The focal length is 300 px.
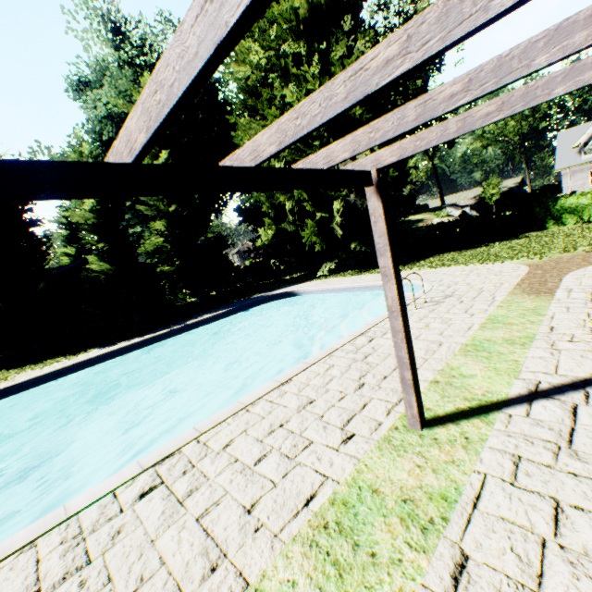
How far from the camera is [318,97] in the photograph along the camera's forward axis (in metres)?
1.57

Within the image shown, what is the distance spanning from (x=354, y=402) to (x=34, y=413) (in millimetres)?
12352

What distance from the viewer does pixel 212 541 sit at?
8.89 ft

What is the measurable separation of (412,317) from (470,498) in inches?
219

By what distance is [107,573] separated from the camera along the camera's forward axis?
8.62 feet

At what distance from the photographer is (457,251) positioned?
18109 millimetres

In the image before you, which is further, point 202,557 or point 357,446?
point 357,446

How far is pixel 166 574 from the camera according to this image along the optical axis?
250 cm

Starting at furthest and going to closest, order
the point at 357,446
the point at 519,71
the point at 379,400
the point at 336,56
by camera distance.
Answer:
the point at 336,56
the point at 379,400
the point at 357,446
the point at 519,71

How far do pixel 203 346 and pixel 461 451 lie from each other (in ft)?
44.9

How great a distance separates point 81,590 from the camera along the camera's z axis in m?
2.53

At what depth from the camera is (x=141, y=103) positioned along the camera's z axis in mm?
1286

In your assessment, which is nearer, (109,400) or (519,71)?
(519,71)

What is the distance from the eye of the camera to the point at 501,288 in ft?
28.3

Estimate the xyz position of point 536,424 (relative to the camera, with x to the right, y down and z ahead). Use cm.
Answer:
(262, 140, 323)

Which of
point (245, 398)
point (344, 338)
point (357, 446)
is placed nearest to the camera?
point (357, 446)

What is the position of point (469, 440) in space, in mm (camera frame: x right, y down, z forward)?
(1884, 1572, 3215)

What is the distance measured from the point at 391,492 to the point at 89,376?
509 inches

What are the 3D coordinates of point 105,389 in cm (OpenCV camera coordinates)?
(-783, 387, 1219)

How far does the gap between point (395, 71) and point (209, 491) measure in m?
4.02

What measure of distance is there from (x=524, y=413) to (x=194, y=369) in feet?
45.6

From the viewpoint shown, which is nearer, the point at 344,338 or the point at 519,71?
the point at 519,71

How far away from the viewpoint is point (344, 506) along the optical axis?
2.77 meters
